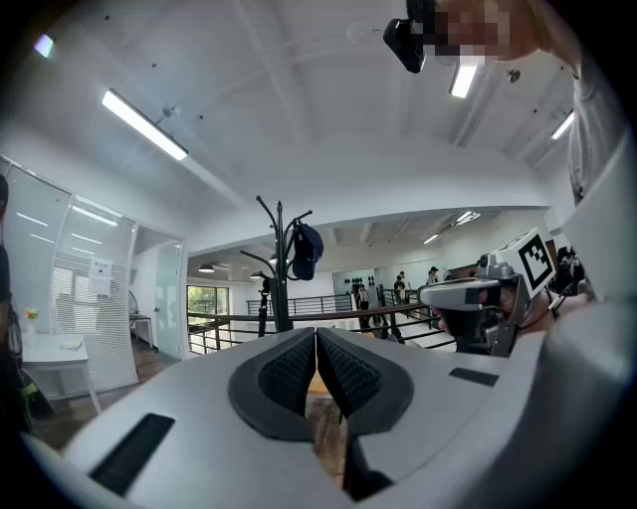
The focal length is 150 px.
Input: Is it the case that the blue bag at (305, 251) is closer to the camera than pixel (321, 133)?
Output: Yes.
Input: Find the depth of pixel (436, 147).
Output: The picture puts pixel (436, 147) at a depth of 6.1 ft.
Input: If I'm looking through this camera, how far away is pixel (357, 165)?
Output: The distance between the camera and pixel (357, 165) comes out to 6.9 ft.
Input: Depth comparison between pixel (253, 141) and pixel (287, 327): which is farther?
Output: Out of pixel (253, 141) and pixel (287, 327), the one further from the camera is pixel (253, 141).
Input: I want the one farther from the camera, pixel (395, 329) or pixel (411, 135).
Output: Of pixel (395, 329) and pixel (411, 135), the more distant from the viewpoint is pixel (411, 135).
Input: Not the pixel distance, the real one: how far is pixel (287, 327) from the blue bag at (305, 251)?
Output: The Euclidean distance from pixel (287, 327) to the blue bag at (305, 251) measures 1.2 ft.
